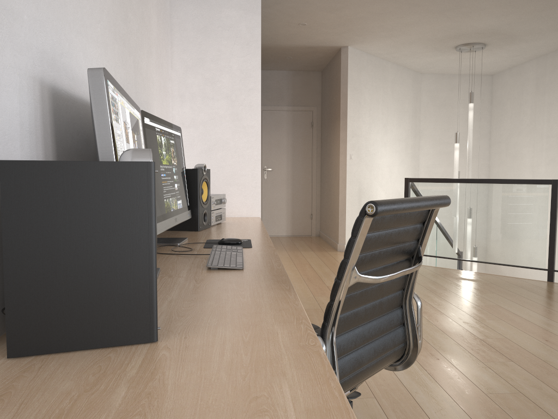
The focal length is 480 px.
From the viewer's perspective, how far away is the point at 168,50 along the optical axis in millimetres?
3106

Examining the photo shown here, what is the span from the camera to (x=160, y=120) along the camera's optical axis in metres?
2.03

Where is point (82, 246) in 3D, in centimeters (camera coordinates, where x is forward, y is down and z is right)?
(82, 6, -33)

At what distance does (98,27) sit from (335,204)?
539 cm

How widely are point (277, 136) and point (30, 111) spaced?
6.93 m

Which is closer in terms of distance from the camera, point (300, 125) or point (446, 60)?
point (446, 60)

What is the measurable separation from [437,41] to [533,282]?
315cm

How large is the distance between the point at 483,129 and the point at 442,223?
11.5 ft

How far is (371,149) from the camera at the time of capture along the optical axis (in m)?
6.88

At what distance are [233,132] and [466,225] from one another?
314 cm

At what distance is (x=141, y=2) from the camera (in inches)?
88.1

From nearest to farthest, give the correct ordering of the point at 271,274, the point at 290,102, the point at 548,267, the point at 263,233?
1. the point at 271,274
2. the point at 263,233
3. the point at 548,267
4. the point at 290,102

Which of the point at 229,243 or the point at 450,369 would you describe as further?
the point at 450,369

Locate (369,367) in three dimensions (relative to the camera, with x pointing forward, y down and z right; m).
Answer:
(1.40, 0.46, 0.26)

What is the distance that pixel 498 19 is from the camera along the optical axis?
17.0ft

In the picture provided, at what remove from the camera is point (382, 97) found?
703 centimetres

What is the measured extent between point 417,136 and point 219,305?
745cm

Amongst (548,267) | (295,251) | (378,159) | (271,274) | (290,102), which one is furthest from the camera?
(290,102)

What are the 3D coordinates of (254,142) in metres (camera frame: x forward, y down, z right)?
(3.32, -0.46, -0.17)

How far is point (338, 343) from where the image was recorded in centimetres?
128

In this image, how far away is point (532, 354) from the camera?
9.31 ft

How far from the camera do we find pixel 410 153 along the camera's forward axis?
7843 mm

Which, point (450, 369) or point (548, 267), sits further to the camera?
point (548, 267)
